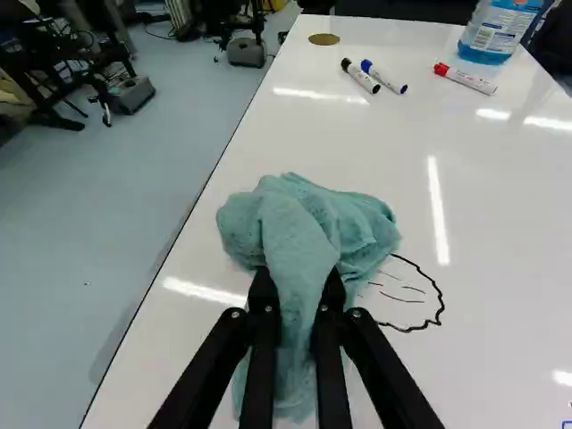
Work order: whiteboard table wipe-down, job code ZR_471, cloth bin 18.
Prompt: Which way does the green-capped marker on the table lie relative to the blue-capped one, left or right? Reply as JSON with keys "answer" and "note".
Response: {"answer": null, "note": "No green-capped marker here; the caps are black, blue and red."}

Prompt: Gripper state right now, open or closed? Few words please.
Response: Closed on the cloth

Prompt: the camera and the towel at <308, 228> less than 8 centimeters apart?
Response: no

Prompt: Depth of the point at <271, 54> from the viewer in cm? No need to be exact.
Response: 221 centimeters

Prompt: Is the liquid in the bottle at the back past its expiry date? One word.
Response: Unknown

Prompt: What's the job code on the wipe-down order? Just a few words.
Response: Job code ZR_471

